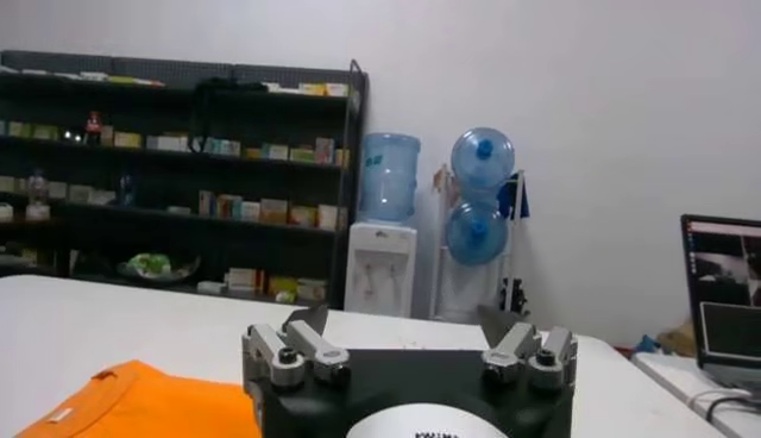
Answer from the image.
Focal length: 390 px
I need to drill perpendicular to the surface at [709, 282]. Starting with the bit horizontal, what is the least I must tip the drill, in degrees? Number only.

21

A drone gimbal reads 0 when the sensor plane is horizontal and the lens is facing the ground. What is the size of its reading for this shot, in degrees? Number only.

86

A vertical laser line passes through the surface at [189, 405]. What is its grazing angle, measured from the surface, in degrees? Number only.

77

